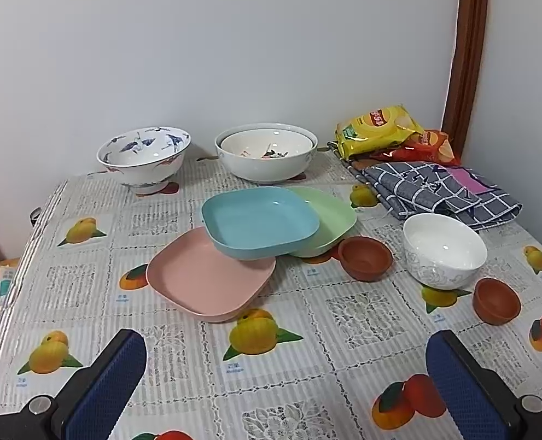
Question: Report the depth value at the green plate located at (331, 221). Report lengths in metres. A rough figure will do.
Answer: 0.52

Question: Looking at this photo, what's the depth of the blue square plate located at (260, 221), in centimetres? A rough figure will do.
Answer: 46

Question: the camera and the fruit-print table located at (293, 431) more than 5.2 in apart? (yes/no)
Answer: yes

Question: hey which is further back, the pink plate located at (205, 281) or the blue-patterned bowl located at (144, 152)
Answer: blue-patterned bowl

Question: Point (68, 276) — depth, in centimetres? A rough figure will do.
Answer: 41

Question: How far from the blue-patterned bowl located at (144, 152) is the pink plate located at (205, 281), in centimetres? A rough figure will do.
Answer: 37

